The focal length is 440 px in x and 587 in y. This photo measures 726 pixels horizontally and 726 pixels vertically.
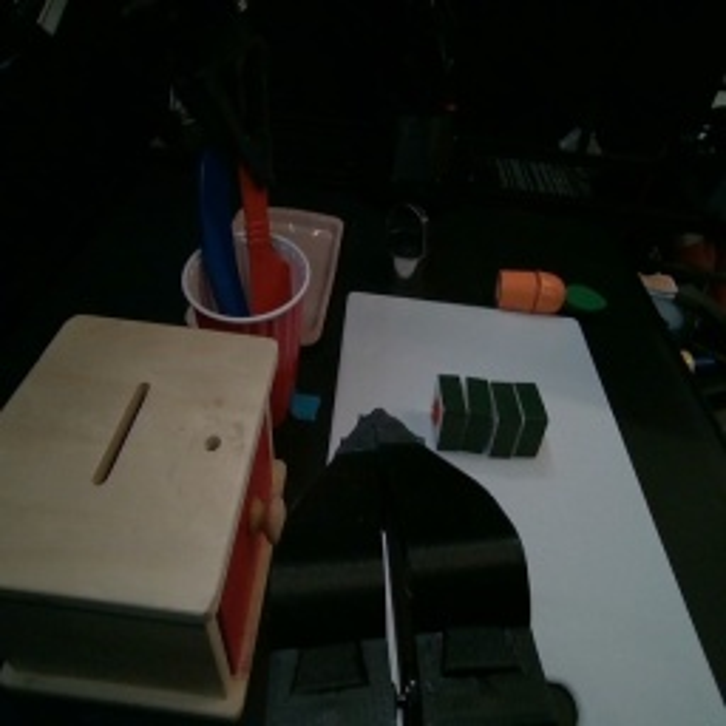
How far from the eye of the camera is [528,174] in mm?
765

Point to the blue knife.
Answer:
[211, 194]

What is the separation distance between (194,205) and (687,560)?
681mm

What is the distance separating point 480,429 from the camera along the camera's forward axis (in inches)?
15.83

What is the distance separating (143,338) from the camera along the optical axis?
1.000 ft

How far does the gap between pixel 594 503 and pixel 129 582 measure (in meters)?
0.38

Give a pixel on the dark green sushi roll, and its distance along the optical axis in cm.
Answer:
(492, 415), 39.5 cm

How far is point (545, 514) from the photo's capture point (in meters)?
0.39

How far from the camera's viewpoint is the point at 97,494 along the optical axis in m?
0.23

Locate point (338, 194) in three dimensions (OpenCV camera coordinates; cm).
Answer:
(-4.0, -21.4, 70.5)

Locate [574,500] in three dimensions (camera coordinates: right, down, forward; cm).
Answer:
(19.4, 9.0, 40.1)

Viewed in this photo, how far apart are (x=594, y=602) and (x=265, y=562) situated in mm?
262

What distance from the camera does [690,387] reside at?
50.0 centimetres

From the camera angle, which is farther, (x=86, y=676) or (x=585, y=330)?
(x=585, y=330)

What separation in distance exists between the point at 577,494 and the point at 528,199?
442 millimetres

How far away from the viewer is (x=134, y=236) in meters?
0.60

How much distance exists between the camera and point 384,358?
49.0 centimetres

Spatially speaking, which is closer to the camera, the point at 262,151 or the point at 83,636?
the point at 83,636

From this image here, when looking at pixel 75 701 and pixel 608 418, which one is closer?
pixel 75 701
